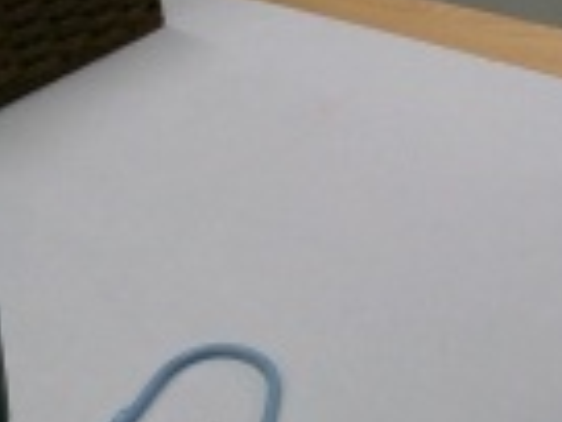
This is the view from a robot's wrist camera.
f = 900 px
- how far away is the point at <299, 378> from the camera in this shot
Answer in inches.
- about 12.9 inches
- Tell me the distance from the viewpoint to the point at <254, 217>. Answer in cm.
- about 41.5 centimeters
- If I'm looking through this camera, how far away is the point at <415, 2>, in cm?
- about 63.3 centimeters
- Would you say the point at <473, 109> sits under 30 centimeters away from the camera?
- no
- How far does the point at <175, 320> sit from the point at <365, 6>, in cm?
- about 34.7 centimeters
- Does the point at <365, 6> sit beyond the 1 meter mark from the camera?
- no
